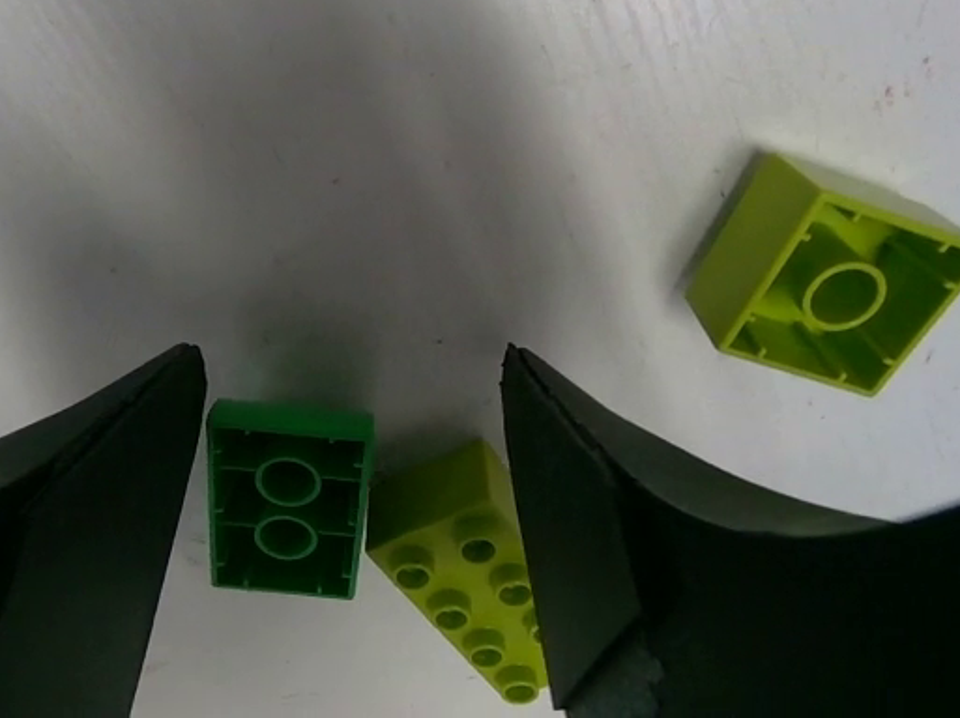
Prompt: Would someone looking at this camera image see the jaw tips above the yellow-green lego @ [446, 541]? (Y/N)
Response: Y.

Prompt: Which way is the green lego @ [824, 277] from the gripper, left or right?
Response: Right, I think.

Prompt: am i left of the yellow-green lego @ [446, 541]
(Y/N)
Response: Y

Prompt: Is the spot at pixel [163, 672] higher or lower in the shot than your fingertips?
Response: The spot at pixel [163, 672] is lower in the shot.

